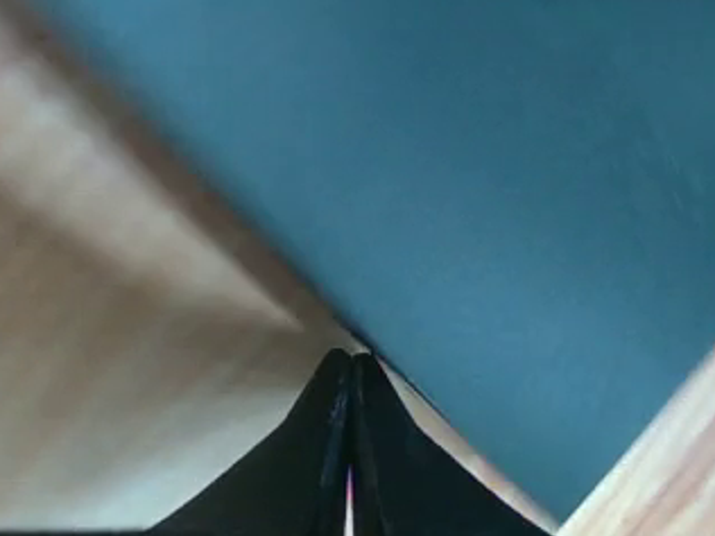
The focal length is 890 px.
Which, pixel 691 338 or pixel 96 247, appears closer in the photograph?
pixel 96 247

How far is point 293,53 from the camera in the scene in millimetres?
124

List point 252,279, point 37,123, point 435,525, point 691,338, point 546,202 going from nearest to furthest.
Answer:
point 435,525 → point 37,123 → point 252,279 → point 546,202 → point 691,338

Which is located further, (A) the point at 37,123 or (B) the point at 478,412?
(B) the point at 478,412

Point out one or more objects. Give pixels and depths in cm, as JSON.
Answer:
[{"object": "dark slab", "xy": [523, 44], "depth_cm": 14.4}]

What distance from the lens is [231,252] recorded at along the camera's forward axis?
13.3 cm

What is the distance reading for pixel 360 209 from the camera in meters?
0.140

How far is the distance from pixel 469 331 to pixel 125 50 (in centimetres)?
8.0

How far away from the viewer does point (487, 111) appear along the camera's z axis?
0.146 metres

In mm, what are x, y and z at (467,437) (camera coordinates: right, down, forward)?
(21, 33, 172)

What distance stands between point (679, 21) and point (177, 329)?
10.4cm

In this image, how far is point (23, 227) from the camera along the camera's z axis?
0.380 ft

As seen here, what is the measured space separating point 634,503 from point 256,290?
0.414 feet

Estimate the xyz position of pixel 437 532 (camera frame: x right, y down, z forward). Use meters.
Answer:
(0.007, 0.023, 0.078)

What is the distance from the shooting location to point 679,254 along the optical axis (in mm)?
184

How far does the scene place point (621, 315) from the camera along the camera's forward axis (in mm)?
181

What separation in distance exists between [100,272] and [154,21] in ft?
0.117

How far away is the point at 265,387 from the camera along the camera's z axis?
5.76 inches
